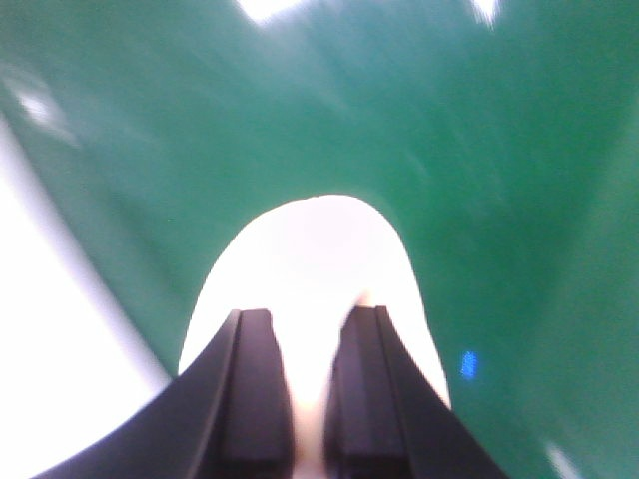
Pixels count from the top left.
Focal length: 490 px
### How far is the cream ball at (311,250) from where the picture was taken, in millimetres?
Estimated at 120 mm.

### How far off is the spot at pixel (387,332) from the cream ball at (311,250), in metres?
approx 0.030 m

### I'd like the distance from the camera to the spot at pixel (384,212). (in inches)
9.8 in.

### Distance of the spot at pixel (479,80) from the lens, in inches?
It's about 9.4 in away.

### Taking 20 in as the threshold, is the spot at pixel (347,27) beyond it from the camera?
nope

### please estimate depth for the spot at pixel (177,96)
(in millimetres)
About 246 mm from the camera.

